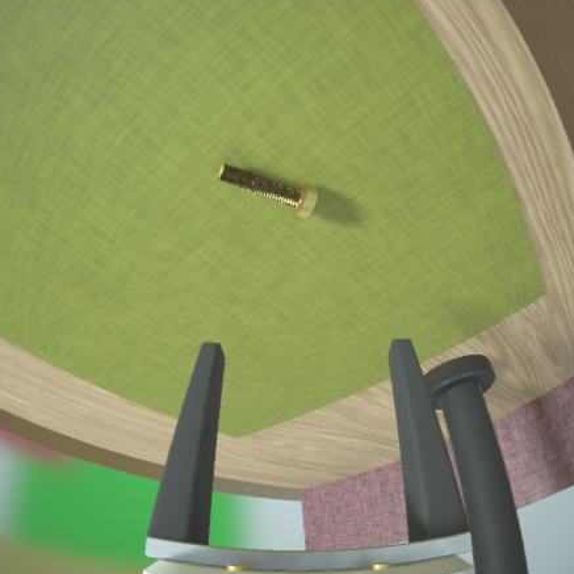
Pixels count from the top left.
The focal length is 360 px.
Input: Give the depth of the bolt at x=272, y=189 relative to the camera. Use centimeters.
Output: 17.3 centimeters
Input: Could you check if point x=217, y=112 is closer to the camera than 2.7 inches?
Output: no
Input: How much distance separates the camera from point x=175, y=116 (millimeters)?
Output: 153 millimeters
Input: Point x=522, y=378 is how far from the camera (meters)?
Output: 0.413 meters
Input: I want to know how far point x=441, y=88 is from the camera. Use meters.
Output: 0.146 meters
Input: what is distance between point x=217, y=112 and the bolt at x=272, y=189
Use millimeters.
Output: 47 millimeters
